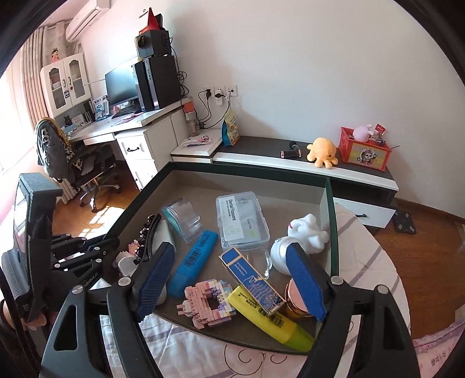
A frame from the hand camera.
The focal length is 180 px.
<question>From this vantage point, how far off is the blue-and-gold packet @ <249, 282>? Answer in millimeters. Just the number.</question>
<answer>154</answer>
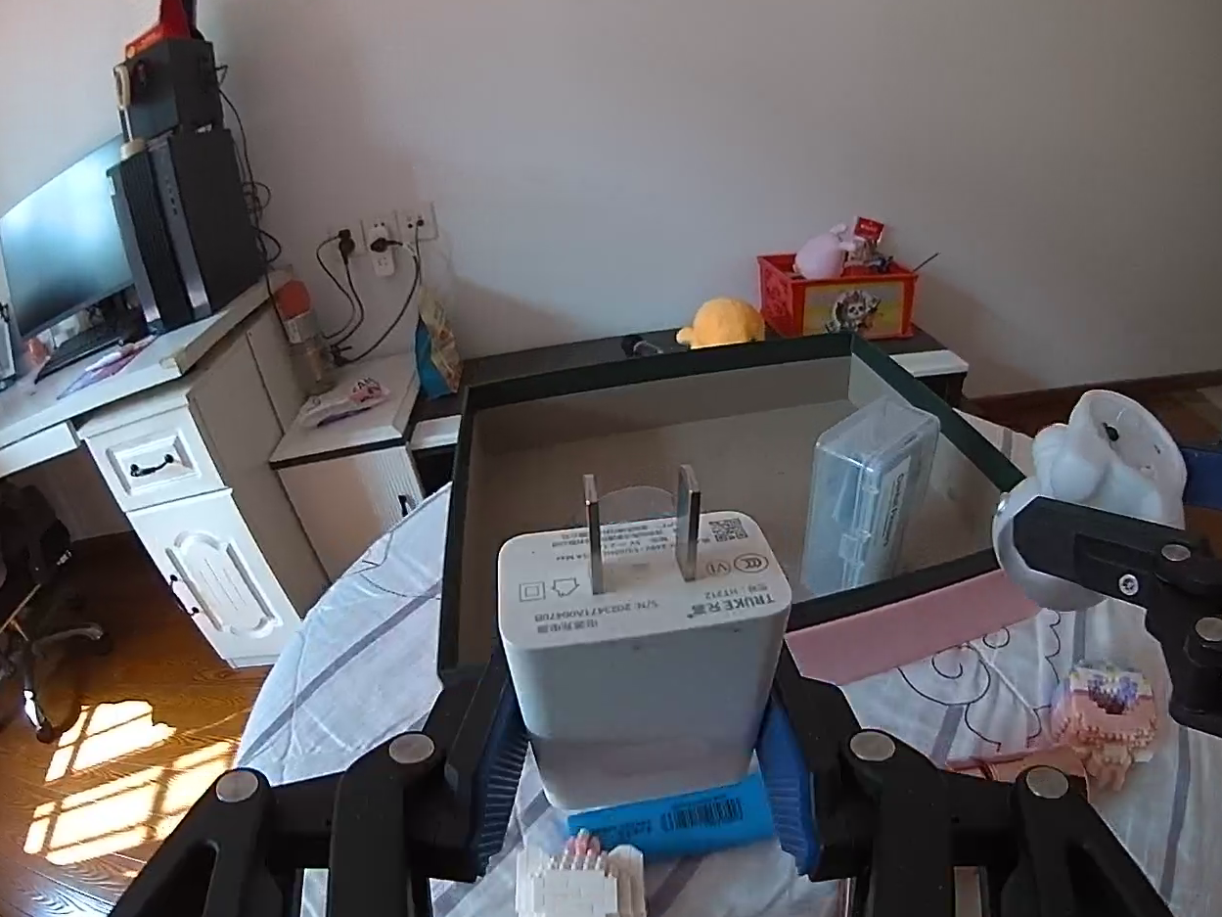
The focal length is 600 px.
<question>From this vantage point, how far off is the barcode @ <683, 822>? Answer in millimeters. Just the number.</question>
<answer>189</answer>
